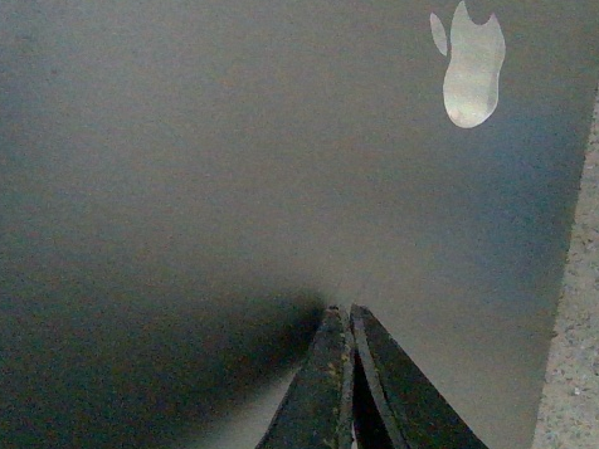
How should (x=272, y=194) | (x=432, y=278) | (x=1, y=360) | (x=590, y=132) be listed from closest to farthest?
1. (x=1, y=360)
2. (x=272, y=194)
3. (x=432, y=278)
4. (x=590, y=132)

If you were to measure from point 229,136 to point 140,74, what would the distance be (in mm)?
17

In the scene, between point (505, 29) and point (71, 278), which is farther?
point (505, 29)

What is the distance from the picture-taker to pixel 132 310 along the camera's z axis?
7.5 centimetres

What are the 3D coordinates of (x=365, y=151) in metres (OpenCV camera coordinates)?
(0.013, -0.015, 0.102)

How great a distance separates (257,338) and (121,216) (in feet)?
0.111

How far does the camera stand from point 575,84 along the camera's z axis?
7.80 inches

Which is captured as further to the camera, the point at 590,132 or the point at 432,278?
the point at 590,132

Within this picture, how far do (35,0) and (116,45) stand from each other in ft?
0.036

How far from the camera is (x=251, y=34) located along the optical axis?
8.1cm

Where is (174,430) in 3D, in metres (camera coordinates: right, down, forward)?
(-0.020, 0.034, 0.082)

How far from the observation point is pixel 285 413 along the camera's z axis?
2.76 inches

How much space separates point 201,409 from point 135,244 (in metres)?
0.031

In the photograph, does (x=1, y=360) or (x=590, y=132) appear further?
(x=590, y=132)

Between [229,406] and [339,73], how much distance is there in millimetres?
64

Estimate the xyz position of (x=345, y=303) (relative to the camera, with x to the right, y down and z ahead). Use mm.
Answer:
(10, 16, 105)

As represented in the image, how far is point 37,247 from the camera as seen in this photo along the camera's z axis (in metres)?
0.066

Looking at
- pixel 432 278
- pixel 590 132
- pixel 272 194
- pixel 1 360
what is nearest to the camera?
pixel 1 360

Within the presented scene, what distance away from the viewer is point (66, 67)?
0.065 metres

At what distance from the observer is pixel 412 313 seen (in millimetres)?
124

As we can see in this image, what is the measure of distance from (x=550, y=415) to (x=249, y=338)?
0.194 metres

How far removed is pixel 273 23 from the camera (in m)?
0.084

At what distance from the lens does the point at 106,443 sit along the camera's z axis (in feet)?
0.247
